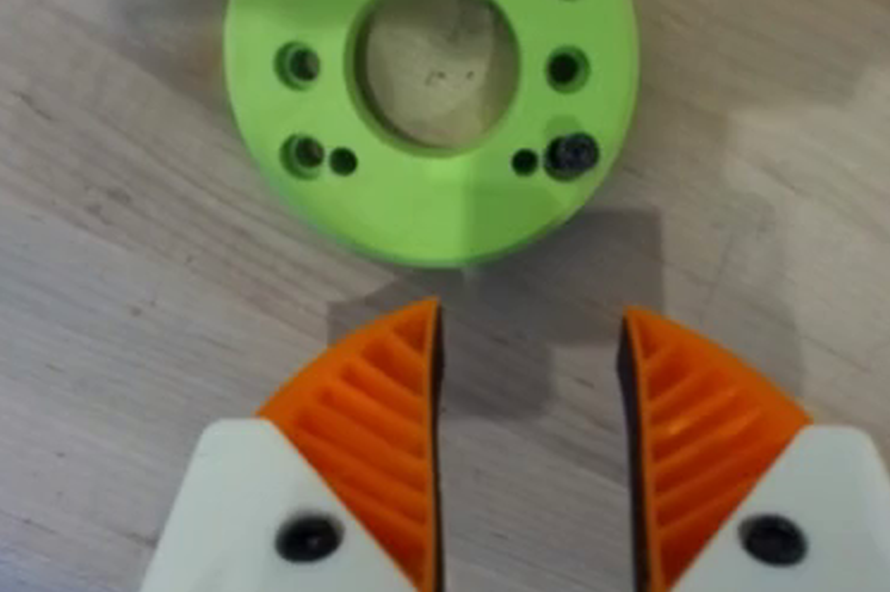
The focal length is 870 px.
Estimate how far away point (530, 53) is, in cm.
18.2
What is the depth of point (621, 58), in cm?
18.3
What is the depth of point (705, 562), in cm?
11.3
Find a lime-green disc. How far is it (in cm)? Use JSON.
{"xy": [425, 206], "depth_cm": 19.1}
